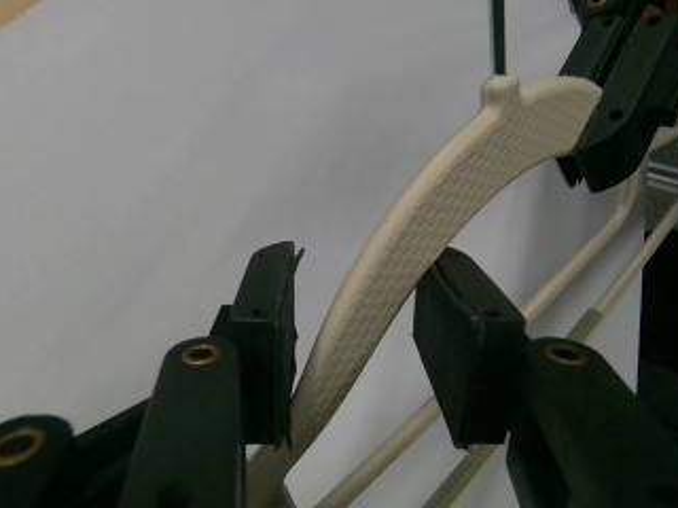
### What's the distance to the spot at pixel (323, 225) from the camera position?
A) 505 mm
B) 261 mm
B

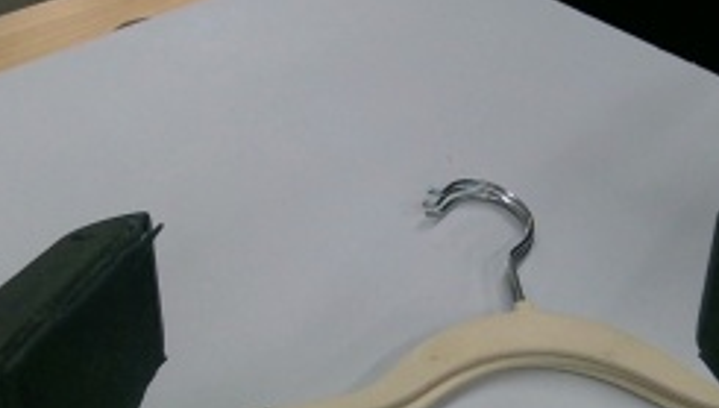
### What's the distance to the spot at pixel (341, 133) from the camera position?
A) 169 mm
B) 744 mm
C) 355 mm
C

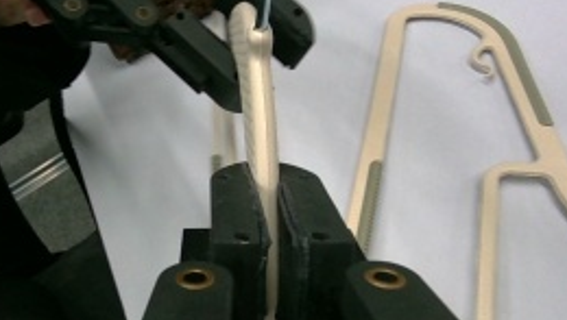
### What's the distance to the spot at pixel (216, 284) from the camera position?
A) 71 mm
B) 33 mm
A

